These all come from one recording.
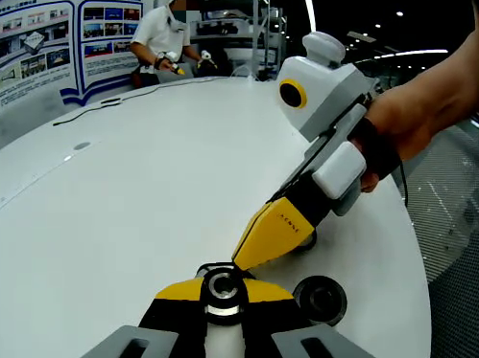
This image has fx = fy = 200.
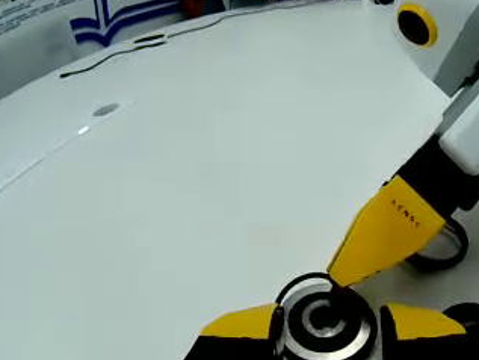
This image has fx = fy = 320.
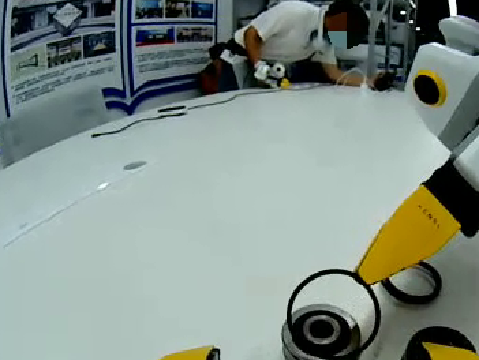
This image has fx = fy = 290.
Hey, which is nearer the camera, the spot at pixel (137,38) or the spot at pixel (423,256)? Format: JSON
{"result": "spot at pixel (423,256)"}
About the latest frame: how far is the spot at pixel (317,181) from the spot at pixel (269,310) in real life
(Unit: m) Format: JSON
{"result_m": 0.205}
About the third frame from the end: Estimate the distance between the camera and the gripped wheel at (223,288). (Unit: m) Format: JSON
{"result_m": 0.125}
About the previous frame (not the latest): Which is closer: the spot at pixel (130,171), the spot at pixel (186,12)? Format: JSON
{"result": "spot at pixel (130,171)"}
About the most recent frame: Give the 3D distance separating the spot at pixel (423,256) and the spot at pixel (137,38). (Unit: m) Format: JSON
{"result_m": 2.471}
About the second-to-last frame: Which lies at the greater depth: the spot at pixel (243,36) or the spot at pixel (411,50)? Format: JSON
{"result": "spot at pixel (243,36)"}
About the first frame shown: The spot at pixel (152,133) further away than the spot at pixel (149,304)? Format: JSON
{"result": true}
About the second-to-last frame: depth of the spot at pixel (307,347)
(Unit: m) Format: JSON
{"result_m": 0.119}
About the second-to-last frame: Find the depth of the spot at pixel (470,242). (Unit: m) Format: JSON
{"result_m": 0.157}
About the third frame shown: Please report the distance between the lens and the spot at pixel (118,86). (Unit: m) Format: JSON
{"result_m": 2.077}
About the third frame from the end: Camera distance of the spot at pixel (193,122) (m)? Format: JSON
{"result_m": 0.446}
